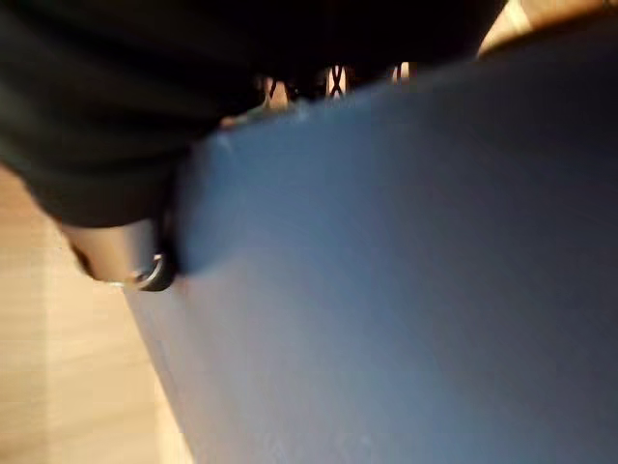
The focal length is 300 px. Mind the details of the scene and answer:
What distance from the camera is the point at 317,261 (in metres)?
0.064

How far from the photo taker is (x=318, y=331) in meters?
0.070

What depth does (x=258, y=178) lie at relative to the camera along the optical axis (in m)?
0.068

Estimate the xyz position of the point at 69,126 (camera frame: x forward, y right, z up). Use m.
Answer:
(0.056, -0.041, 0.022)

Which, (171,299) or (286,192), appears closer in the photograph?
(286,192)

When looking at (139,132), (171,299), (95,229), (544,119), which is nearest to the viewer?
(544,119)

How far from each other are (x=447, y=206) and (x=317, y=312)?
0.036 meters

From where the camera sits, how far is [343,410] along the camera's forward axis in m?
0.073

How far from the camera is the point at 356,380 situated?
2.62 inches

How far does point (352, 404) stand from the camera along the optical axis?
7.0cm

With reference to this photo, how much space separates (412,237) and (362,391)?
0.120ft

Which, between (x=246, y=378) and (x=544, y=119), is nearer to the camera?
(x=544, y=119)

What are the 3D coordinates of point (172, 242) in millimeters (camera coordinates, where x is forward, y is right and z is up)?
(105, -42, 2)

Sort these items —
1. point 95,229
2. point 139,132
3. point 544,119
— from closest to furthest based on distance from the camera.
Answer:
1. point 544,119
2. point 139,132
3. point 95,229

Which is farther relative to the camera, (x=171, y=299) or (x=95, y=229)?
(x=171, y=299)

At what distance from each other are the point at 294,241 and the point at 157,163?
0.039 meters

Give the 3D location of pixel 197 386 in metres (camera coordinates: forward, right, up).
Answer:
(0.124, -0.039, -0.056)

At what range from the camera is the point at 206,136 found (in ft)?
0.247

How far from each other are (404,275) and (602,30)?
0.124 feet

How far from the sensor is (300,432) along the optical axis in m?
0.087

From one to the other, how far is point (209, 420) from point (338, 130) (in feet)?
0.440

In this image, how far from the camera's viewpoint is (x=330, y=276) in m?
0.063

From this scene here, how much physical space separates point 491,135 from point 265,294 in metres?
0.058
